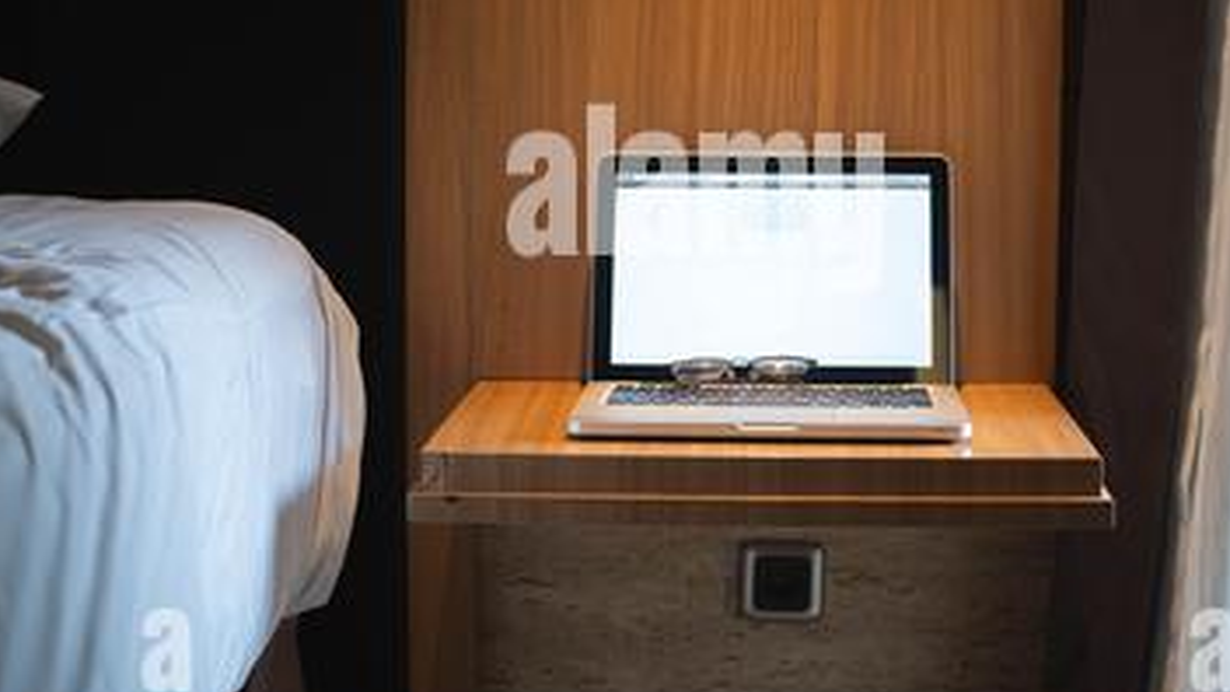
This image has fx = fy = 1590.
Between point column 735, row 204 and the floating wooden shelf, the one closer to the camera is the floating wooden shelf.
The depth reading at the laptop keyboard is 137 cm.
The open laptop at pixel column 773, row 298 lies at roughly 145 cm from the camera.
